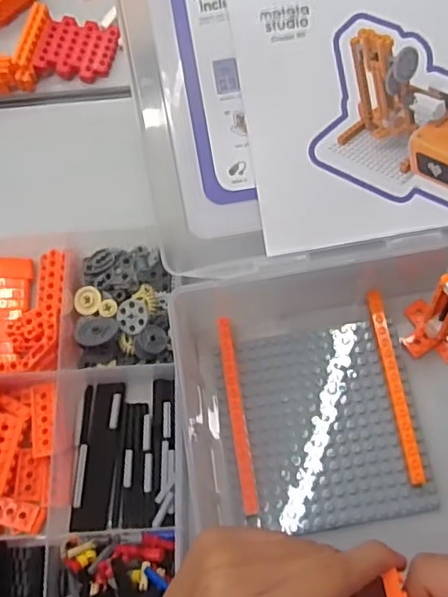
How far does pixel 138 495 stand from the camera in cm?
38.6

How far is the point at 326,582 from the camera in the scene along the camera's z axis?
0.241 meters

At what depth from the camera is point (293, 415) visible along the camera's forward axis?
1.322 feet

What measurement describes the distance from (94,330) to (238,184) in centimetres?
13.4

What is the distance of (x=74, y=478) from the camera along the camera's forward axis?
395 millimetres

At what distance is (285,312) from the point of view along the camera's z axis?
16.72 inches

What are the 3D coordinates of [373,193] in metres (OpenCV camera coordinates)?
(0.091, -0.064, 0.371)

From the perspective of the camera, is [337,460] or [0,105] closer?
[337,460]

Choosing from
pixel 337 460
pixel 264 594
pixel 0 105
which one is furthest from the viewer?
pixel 0 105

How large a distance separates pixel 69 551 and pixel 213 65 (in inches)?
11.77

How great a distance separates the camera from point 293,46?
36.9cm

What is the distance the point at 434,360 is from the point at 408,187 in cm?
11.7

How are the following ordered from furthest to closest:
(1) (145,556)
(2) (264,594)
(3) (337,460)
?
(3) (337,460)
(1) (145,556)
(2) (264,594)

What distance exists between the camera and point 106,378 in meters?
0.417

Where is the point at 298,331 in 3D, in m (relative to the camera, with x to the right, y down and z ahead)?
(0.052, 0.023, 0.421)

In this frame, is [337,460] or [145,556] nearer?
[145,556]

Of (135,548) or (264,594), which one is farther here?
(135,548)

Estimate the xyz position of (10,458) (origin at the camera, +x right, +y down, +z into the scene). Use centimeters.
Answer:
(-13.3, 10.0, 39.2)

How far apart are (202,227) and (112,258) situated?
8.5 centimetres

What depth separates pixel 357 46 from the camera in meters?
0.369

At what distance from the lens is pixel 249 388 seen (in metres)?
0.409

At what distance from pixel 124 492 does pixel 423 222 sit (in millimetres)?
250

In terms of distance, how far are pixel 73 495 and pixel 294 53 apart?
0.303 metres
